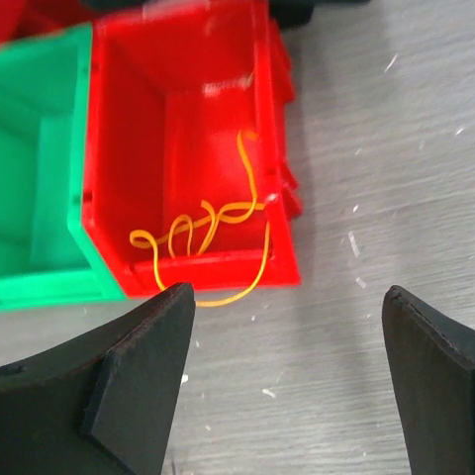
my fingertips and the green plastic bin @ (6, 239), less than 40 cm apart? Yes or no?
Yes
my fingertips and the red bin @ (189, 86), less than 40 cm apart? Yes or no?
Yes
